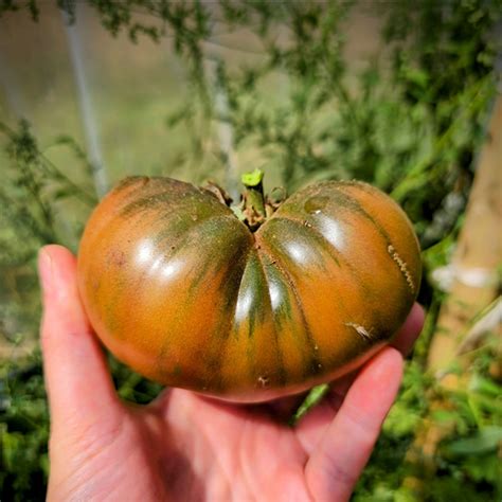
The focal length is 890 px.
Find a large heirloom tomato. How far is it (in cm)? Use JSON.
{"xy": [247, 285], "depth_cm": 29.9}
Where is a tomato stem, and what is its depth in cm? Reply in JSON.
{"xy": [253, 199], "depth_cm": 31.7}
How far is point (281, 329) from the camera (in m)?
0.294
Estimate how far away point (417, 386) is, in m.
0.414
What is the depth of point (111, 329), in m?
0.299
